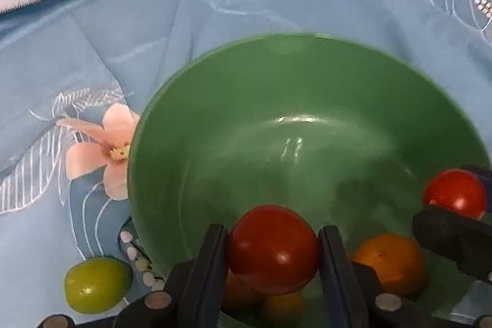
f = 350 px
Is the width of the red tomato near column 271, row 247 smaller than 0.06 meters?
Yes.
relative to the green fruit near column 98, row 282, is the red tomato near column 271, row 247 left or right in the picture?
right
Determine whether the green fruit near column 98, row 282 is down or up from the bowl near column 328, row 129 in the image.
down
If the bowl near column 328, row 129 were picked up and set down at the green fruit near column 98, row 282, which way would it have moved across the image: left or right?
left
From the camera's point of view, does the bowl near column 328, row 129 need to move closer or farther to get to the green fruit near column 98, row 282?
closer
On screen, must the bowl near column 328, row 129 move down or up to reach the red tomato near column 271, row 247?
down
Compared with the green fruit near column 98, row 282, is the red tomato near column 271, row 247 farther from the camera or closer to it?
closer
